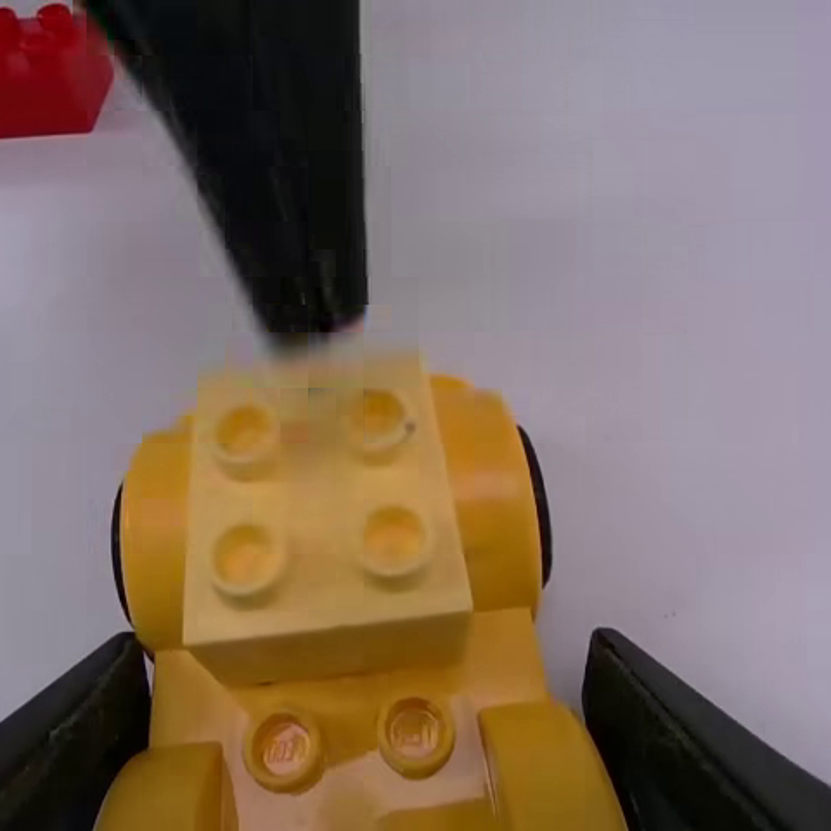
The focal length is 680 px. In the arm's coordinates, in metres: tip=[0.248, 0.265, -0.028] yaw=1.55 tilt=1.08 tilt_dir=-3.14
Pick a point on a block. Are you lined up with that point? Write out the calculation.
Block: pixel (326, 570)
Spot straight below the gripper: (370, 672)
Offset right in the picture ≈ -0.003 m
Offset up in the picture ≈ 0.005 m
Picture right, in the arm's axes = (cos(yaw), sin(yaw)) = (cos(1.55), sin(1.55)) = (0.021, 1.000)
Picture up, in the arm's axes = (-sin(yaw), cos(yaw)) = (-1.000, 0.021)
Move = offset right * picture right + offset up * picture up = -0.003 * (0.021, 1.000) + 0.005 * (-1.000, 0.021) = (-0.005, -0.003) m
New position = tip + move = (0.248, 0.265) + (-0.005, -0.003) = (0.243, 0.262) m
Distance to move = sqrt((-0.005)^2 + (-0.003)^2) = 0.006 m
Lined up (within 0.02 m)? 0.006 < 0.02, so yes
